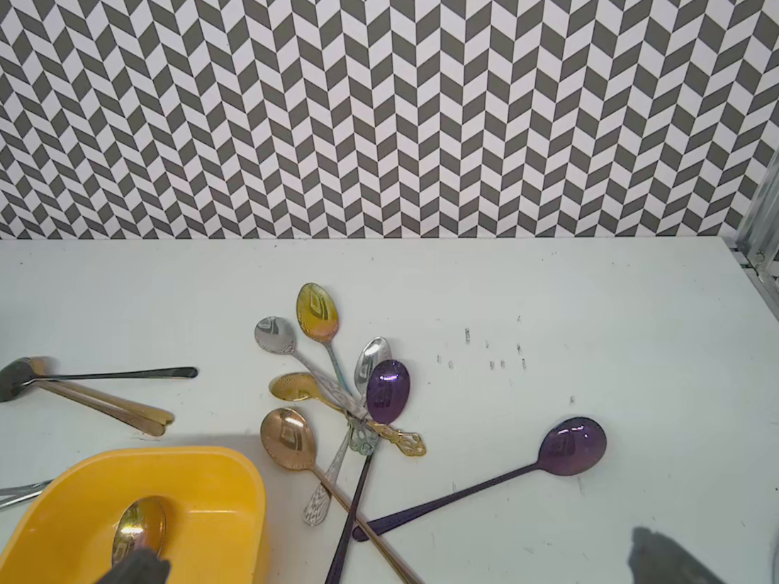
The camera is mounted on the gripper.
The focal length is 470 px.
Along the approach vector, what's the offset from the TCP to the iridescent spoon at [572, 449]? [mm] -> 225 millimeters from the fingertips.
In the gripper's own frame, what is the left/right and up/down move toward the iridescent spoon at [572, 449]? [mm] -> It's 162 millimeters to the right and 192 millimeters down in the gripper's frame.
